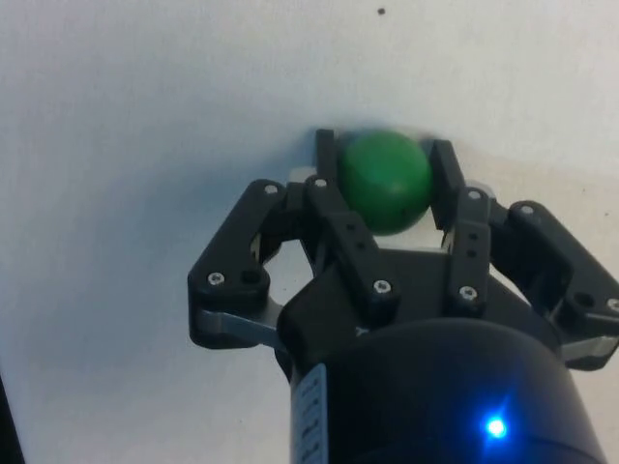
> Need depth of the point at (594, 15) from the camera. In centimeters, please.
22.8 cm
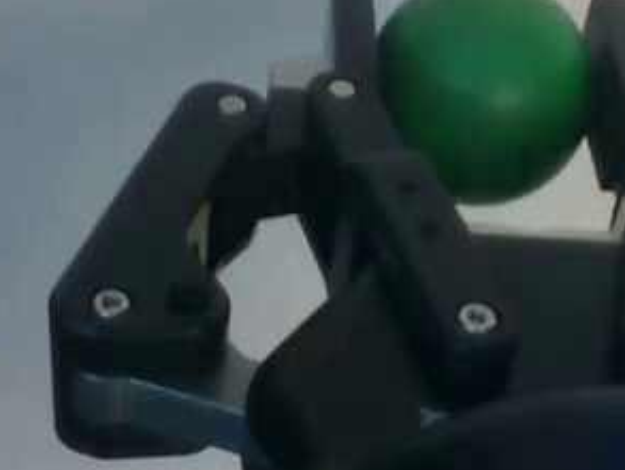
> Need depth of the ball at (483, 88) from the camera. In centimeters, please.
20.0 cm
